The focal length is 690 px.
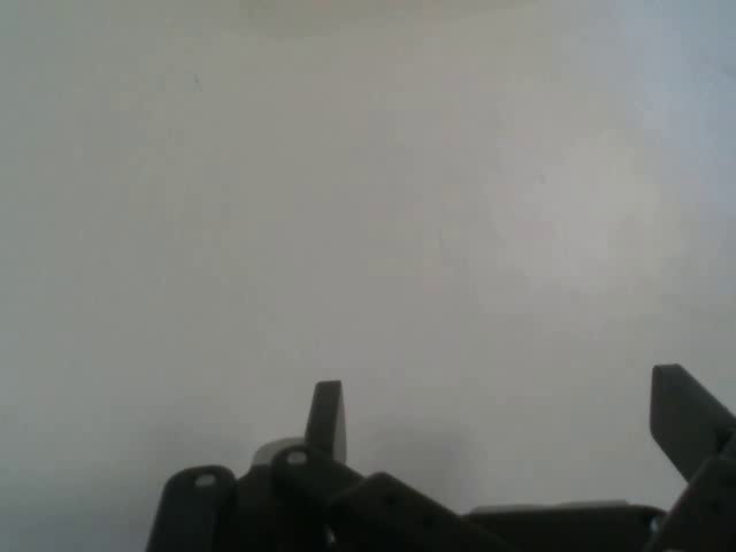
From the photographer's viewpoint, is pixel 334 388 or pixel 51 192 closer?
pixel 334 388

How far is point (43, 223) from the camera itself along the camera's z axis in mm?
296

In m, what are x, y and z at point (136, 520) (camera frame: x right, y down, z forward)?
(-0.095, 0.100, 0.287)

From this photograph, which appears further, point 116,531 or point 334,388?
point 116,531

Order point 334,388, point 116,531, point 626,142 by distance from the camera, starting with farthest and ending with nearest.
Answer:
point 626,142 → point 116,531 → point 334,388

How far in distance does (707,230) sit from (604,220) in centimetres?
4.8

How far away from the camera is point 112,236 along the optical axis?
29.8 cm

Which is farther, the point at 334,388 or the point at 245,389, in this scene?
the point at 245,389

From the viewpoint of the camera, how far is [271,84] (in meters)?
0.309

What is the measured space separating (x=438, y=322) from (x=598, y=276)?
0.075 metres

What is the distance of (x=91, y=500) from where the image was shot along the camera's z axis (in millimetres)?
287

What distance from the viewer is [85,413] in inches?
11.41

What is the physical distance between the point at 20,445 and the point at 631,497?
258 millimetres

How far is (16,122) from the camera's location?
299mm

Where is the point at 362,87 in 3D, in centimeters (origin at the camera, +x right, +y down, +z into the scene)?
(-0.3, -8.4, 31.2)

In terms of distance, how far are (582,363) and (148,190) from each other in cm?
20.3

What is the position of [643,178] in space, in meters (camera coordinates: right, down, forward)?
(0.124, -0.044, 0.318)

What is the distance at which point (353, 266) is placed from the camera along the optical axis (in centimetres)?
30.4

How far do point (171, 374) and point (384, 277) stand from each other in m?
0.099

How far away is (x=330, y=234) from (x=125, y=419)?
0.115 m

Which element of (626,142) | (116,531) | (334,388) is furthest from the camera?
(626,142)

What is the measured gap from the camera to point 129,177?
0.301m

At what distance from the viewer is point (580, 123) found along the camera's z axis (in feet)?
1.044
